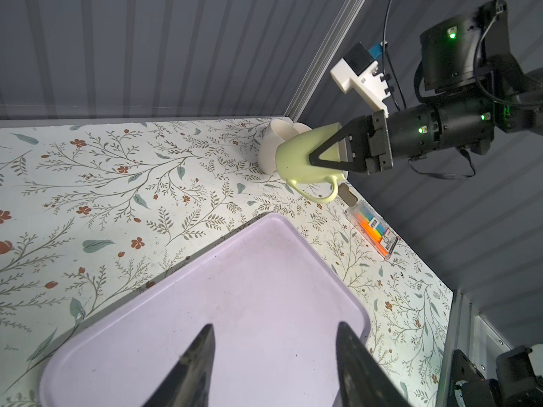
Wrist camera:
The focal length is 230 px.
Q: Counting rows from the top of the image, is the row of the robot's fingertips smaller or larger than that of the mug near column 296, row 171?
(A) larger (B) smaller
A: (A)
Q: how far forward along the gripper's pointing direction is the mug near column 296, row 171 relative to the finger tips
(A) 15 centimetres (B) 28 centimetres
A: (B)
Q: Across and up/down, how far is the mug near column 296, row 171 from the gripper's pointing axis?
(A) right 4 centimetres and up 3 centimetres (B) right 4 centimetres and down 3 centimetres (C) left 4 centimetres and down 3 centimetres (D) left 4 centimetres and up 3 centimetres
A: (B)
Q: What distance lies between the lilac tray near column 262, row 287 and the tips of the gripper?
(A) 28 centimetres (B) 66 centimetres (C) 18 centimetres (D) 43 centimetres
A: (A)
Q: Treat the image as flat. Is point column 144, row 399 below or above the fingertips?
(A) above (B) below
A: (B)
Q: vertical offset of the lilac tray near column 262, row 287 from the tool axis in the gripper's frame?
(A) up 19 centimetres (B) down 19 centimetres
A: (B)
